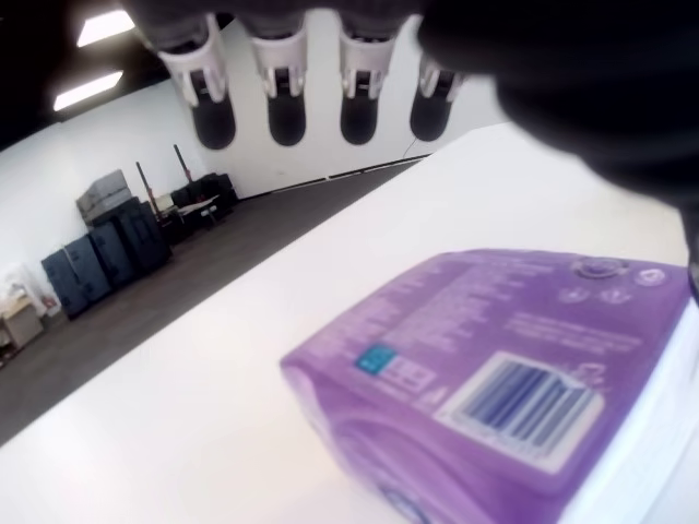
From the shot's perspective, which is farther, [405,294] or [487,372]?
[405,294]

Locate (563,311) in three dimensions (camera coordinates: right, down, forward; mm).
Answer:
(55, 12, 106)

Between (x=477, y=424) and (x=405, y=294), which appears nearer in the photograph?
(x=477, y=424)

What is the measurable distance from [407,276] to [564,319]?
2.86 inches

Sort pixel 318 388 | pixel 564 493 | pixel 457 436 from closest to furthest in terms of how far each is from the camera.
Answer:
pixel 564 493 → pixel 457 436 → pixel 318 388

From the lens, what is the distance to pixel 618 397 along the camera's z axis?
0.073m

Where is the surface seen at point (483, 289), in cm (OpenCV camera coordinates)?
(4.1, 0.8, 13.4)

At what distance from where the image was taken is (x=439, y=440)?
0.090 meters

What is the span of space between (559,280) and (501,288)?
0.059ft

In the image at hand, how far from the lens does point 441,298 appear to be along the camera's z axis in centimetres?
14.0

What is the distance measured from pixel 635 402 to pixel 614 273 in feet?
0.162

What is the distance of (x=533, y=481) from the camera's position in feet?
0.223

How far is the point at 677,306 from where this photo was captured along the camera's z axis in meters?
0.085

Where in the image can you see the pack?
[492,382]

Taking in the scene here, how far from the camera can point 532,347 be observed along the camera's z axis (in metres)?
0.100

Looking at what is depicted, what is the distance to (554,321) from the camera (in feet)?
0.342

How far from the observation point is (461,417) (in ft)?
0.302

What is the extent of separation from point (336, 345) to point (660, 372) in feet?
0.321
